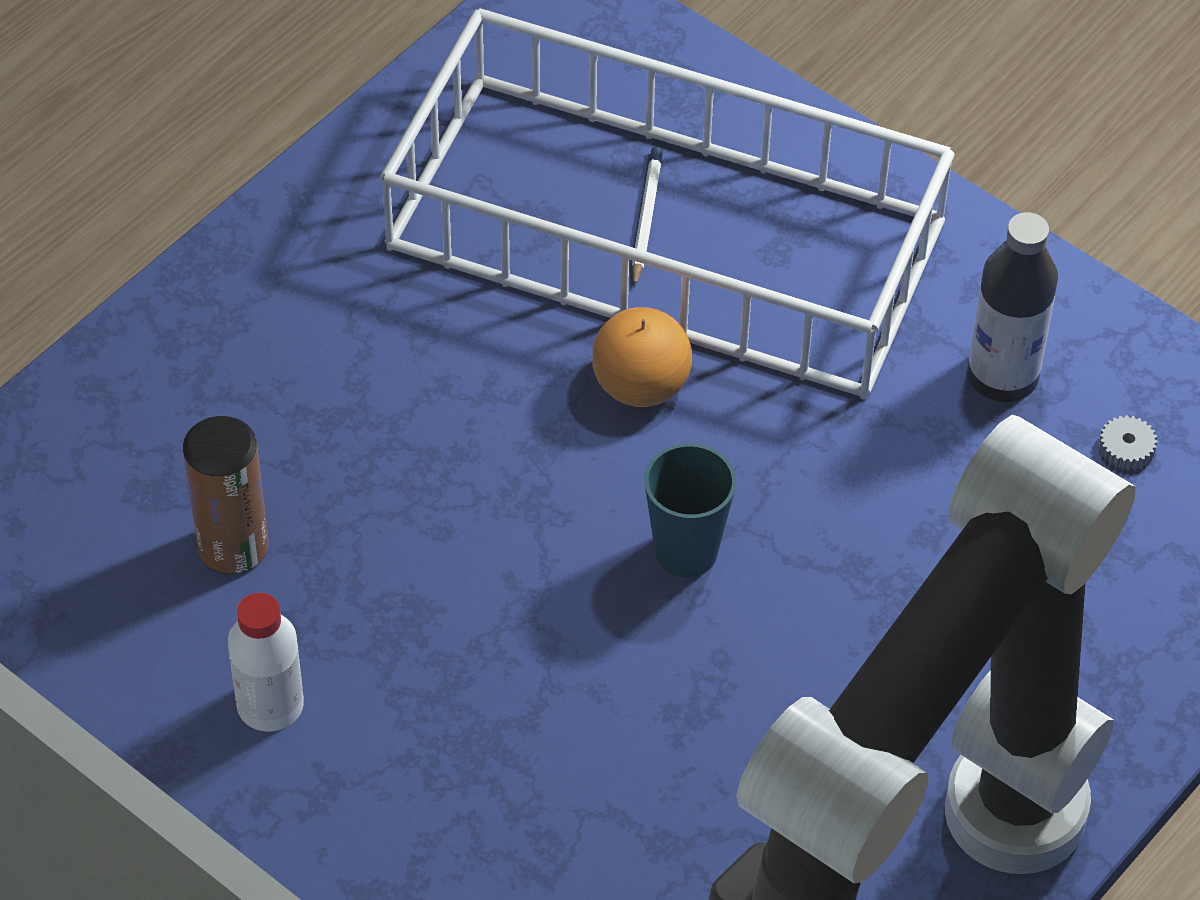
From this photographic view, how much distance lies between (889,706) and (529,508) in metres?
0.656

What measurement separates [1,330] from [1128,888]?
136.4 cm

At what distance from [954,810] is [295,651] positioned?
0.477 meters

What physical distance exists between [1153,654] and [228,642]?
67.7cm

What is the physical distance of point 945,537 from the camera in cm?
256.6

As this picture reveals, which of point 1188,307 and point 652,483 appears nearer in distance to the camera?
point 652,483

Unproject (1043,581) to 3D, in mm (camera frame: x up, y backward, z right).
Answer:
(-78, -2014, 262)

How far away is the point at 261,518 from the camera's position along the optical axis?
8.225ft

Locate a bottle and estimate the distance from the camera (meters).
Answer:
(265, 664), 2.390 meters

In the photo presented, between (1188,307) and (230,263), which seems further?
(1188,307)

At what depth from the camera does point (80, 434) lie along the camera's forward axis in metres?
2.614

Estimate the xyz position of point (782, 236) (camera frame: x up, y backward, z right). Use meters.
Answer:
(0.171, -2.737, 0.146)

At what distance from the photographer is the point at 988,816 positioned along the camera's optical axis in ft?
7.822

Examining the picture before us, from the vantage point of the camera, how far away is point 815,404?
2638 millimetres

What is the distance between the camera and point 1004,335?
2.577 meters

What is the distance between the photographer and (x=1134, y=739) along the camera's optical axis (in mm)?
2463

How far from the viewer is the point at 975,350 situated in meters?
2.619

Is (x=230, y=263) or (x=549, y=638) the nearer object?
(x=549, y=638)

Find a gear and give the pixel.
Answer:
(1127, 443)
